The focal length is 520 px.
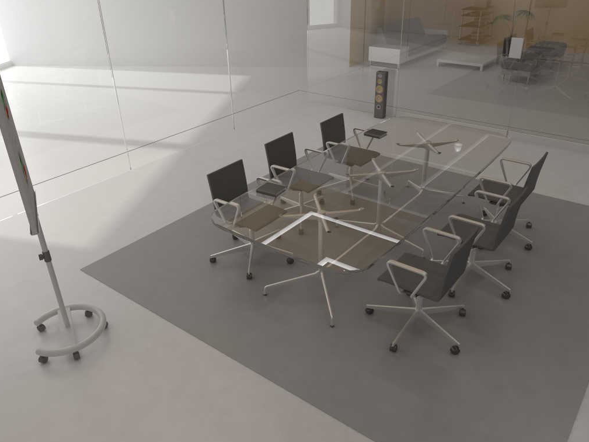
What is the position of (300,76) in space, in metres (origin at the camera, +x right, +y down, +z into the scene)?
(0.10, -2.43, 8.69)

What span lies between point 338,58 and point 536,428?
21.7ft

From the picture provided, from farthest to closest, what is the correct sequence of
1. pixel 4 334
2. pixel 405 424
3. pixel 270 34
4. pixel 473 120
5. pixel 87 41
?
1. pixel 270 34
2. pixel 473 120
3. pixel 87 41
4. pixel 4 334
5. pixel 405 424

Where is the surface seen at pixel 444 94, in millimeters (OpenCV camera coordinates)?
(2162, -1817, 7468)

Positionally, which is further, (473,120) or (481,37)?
(473,120)

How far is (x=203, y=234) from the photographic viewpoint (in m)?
5.01

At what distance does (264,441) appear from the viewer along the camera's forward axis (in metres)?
2.93

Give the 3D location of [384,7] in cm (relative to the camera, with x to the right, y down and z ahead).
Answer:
(130, -310, 752)

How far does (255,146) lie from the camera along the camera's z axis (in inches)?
280

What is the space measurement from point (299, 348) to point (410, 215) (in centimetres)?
124

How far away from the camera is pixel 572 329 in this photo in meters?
3.69

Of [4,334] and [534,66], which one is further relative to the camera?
[534,66]

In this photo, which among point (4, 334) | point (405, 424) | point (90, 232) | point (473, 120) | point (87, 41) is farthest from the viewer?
point (473, 120)

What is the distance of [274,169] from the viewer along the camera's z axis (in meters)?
5.03

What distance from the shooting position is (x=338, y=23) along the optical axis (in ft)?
26.5

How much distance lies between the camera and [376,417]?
3051 mm

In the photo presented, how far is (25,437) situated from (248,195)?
2179 millimetres

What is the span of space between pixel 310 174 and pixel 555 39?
13.2ft

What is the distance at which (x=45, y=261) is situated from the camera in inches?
134

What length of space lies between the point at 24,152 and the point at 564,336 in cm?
523

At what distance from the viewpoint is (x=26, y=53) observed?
512 centimetres

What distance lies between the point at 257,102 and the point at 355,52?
1715mm
